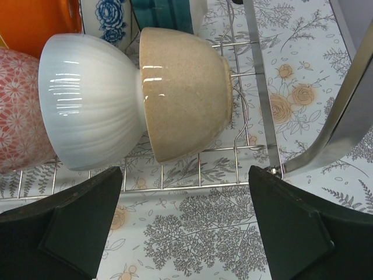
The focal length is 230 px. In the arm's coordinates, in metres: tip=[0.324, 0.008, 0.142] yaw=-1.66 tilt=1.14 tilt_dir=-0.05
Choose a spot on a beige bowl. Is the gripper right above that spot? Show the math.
Beige bowl: pixel (186, 94)
Going straight down, the gripper lands at: (194, 186)
Offset right in the image ~ 0.002 m
Offset up in the image ~ 0.050 m
Image right, in the arm's axes = (cos(yaw), sin(yaw)) = (cos(-1.66), sin(-1.66)) = (-0.089, -0.996)
Image up, in the arm's axes = (-sin(yaw), cos(yaw)) = (0.996, -0.089)
Move = offset right * image right + offset up * image up = 0.002 * (-0.089, -0.996) + 0.050 * (0.996, -0.089) = (0.050, -0.006) m
Goal = tip + move = (0.324, 0.008) + (0.050, -0.006) = (0.374, 0.002) m
Distance to move = sqrt(0.050**2 + (-0.006)**2) = 0.050 m
Lined up (within 0.02 m)? 0.050 >= 0.02, so no
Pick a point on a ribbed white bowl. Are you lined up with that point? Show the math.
Ribbed white bowl: pixel (94, 117)
Going straight down, the gripper lands at: (194, 186)
Offset right in the image ~ -0.063 m
Offset up in the image ~ 0.038 m
Image right, in the arm's axes = (cos(yaw), sin(yaw)) = (cos(-1.66), sin(-1.66)) = (-0.089, -0.996)
Image up, in the arm's axes = (-sin(yaw), cos(yaw)) = (0.996, -0.089)
Move = offset right * image right + offset up * image up = -0.063 * (-0.089, -0.996) + 0.038 * (0.996, -0.089) = (0.043, 0.059) m
Goal = tip + move = (0.324, 0.008) + (0.043, 0.059) = (0.367, 0.067) m
Distance to move = sqrt(0.043**2 + 0.059**2) = 0.073 m
Lined up (within 0.02 m)? 0.073 >= 0.02, so no
